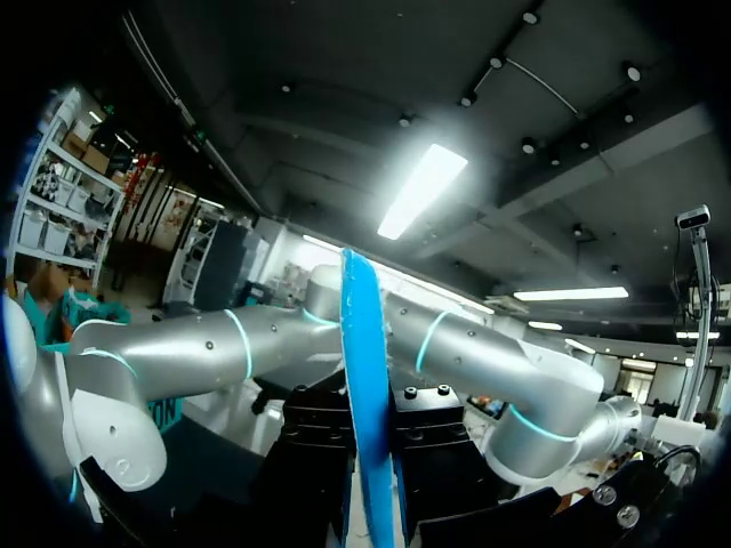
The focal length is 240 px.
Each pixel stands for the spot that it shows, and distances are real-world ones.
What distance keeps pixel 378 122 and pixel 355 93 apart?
41.9 cm

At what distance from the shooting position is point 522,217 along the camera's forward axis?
229.0cm

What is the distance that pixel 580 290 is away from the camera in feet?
8.005

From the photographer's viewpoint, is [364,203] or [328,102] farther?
[364,203]

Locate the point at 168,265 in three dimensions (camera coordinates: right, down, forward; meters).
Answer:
(-3.556, -0.273, 3.087)

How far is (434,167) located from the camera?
1.811 metres

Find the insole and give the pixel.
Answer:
(362,378)

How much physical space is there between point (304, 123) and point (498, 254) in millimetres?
3278

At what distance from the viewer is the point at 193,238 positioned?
329.2 cm

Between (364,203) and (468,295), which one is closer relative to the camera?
(364,203)

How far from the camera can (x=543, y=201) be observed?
166.3cm

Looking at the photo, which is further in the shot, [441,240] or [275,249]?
[275,249]

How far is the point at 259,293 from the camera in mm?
1797

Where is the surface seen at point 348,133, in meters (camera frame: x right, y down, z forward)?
(-0.266, -1.665, 2.345)

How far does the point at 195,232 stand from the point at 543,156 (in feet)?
16.041

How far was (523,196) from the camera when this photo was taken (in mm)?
1769

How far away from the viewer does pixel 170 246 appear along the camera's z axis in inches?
121.84

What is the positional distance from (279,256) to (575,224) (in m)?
5.231
